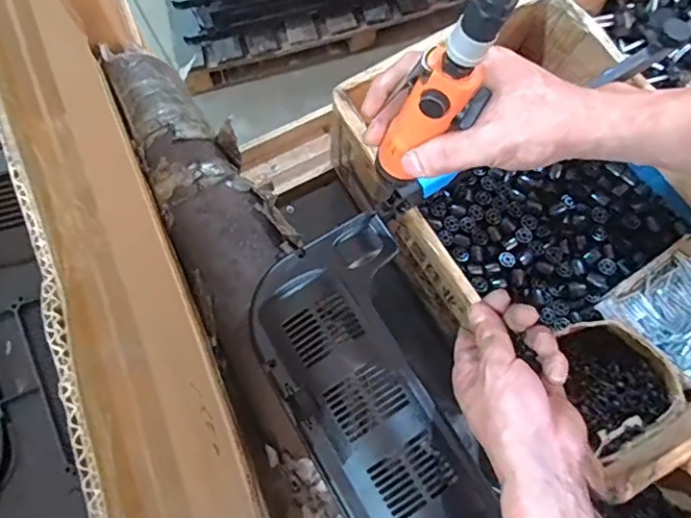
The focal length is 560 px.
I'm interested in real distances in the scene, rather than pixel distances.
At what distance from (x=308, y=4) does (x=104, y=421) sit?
1.488m

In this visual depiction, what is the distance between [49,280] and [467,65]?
0.820 feet

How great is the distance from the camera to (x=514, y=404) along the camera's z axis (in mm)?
418

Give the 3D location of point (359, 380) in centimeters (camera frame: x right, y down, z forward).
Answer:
(1.2, 10.4, 49.6)

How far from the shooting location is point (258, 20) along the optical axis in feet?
4.918

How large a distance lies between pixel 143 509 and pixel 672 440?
0.544 m

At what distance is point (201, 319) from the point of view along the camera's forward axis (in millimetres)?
588

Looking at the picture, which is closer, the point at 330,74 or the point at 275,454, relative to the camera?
the point at 275,454

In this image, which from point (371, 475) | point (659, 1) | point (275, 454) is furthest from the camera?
point (659, 1)

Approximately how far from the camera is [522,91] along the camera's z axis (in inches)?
14.26

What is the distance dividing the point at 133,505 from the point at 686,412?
2.012 ft

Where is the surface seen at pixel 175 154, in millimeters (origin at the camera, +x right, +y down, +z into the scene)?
(-192, -119, 614)

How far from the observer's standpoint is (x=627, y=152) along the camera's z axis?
1.226ft

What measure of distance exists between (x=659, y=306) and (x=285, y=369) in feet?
1.680

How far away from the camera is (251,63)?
1.590m

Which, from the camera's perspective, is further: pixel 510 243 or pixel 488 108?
pixel 510 243

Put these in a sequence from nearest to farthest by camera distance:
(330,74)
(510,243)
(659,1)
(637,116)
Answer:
(637,116) → (510,243) → (659,1) → (330,74)

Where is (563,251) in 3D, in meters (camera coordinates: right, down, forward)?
(0.288, -0.012, 0.754)

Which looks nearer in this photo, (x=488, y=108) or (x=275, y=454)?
(x=488, y=108)

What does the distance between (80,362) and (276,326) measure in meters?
0.290

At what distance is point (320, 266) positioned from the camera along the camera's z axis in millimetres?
531

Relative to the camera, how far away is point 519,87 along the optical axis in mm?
363

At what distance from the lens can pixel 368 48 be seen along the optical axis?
1.681 meters
